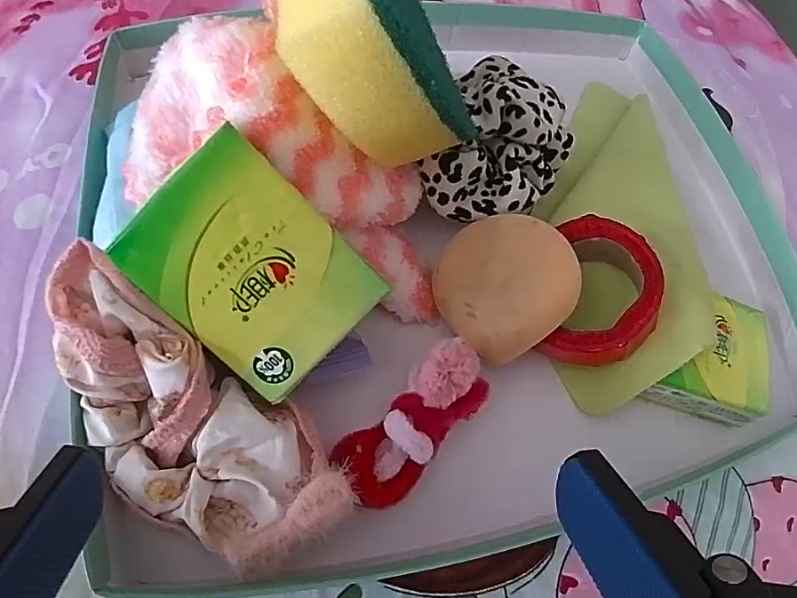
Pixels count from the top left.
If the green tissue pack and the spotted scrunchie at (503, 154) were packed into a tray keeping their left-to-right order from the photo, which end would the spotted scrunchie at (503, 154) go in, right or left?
Right.

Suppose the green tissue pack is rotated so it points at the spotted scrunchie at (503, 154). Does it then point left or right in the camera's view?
Right.

